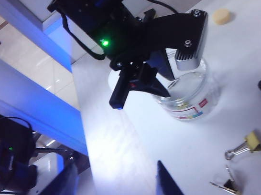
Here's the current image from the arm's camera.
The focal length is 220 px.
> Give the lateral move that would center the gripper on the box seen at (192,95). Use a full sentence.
The side-to-side move that centers the gripper on the box seen at (192,95) is 3.2 in to the right.
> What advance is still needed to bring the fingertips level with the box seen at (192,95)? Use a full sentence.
Only counting the approach direction, the box seen at (192,95) is forward of the fingertip plane by 7.4 in.
